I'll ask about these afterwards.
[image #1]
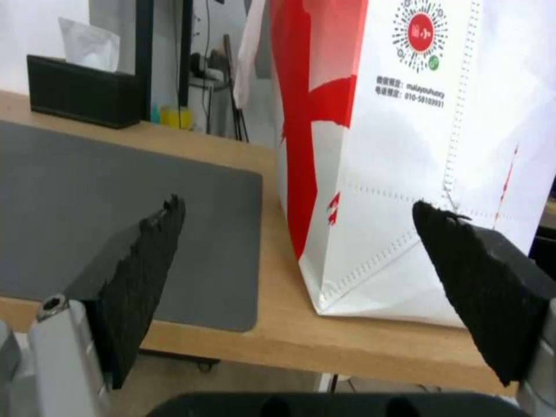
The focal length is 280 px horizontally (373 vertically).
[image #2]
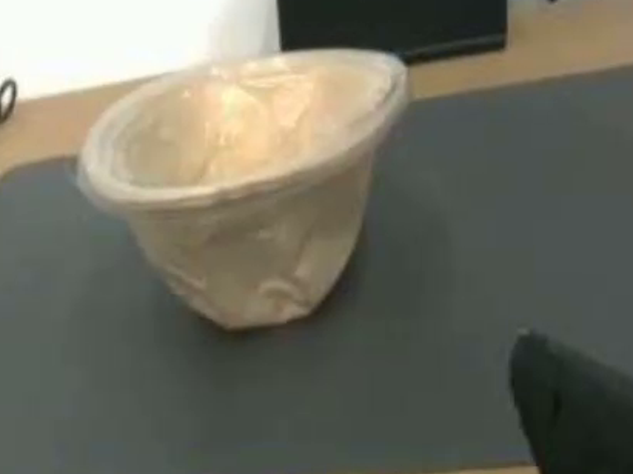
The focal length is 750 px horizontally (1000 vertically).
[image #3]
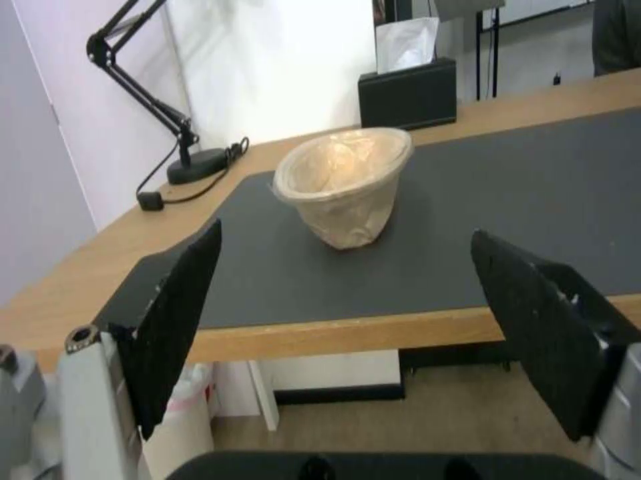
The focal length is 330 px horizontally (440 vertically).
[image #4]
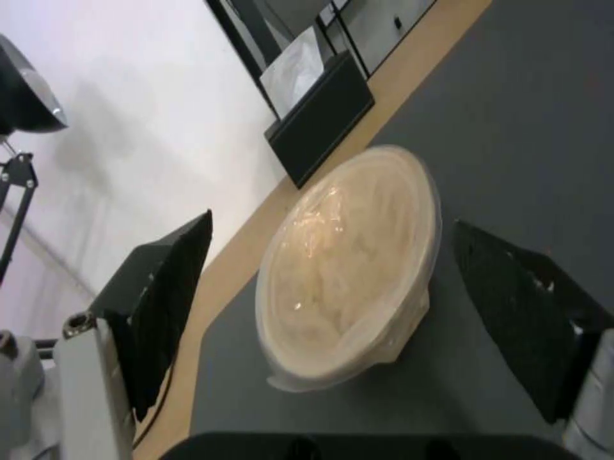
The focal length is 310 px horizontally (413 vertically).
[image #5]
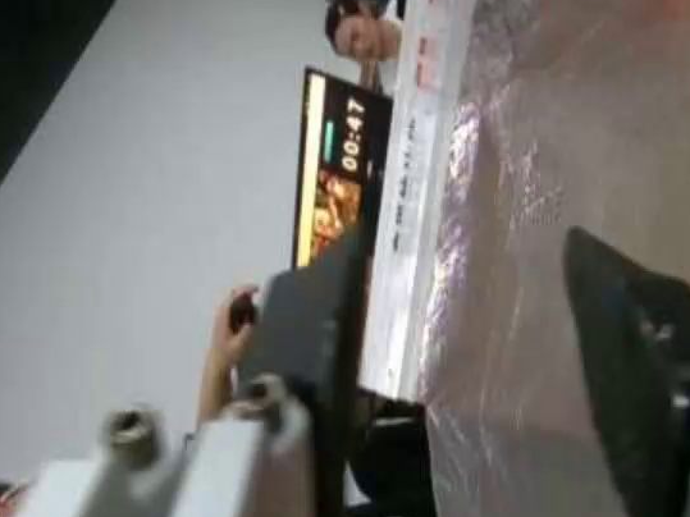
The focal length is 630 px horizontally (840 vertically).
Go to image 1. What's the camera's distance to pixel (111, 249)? 3.3 inches.
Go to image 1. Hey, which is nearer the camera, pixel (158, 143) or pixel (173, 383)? Pixel (158, 143).
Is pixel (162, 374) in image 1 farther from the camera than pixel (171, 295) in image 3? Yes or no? Yes.
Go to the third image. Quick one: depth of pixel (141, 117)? 35.7 inches.
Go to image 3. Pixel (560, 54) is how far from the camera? 99.2 inches.
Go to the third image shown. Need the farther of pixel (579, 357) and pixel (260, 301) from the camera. Pixel (260, 301).
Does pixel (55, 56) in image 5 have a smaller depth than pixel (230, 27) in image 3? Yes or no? No.
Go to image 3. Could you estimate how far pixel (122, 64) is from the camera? 34.2 inches.
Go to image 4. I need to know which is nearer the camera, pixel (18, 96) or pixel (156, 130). Pixel (18, 96).
